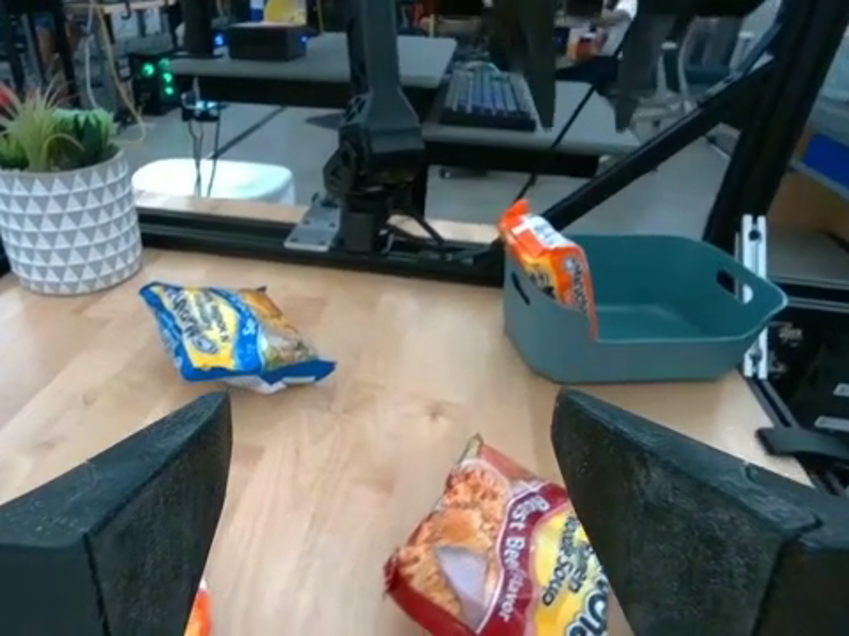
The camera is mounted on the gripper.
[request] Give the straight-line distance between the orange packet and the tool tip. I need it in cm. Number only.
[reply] 34.8
